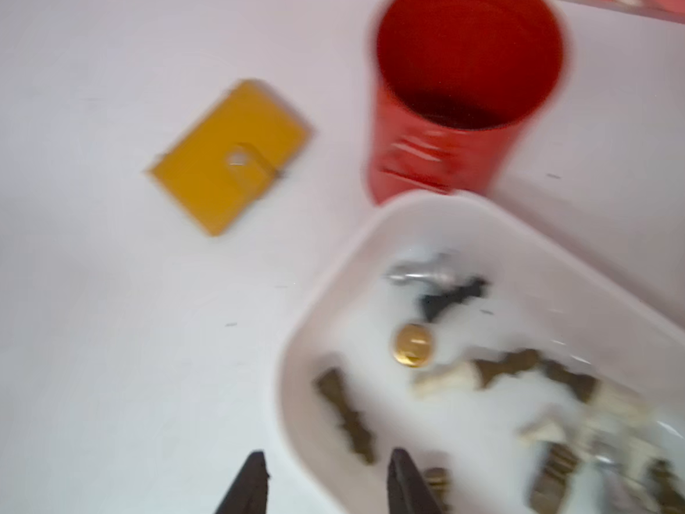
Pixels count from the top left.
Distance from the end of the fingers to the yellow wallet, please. About 9.6 inches
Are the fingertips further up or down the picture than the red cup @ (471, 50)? Down
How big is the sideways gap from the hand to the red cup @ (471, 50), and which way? Right 3.2 inches
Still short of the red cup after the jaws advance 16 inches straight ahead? No
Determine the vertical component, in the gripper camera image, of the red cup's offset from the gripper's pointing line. Up 3.2 inches
